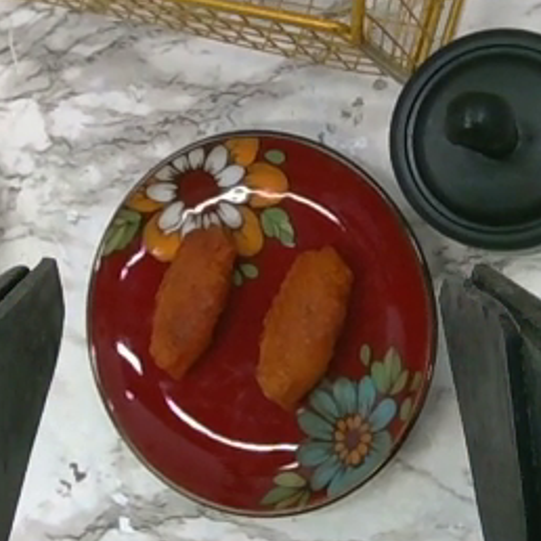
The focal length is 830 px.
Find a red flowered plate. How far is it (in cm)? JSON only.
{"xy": [242, 453], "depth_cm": 34.9}
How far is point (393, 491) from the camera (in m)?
0.335
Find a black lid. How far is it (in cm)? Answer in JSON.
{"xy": [506, 133], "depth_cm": 19.6}
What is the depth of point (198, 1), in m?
0.253
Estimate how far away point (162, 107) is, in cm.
39.2
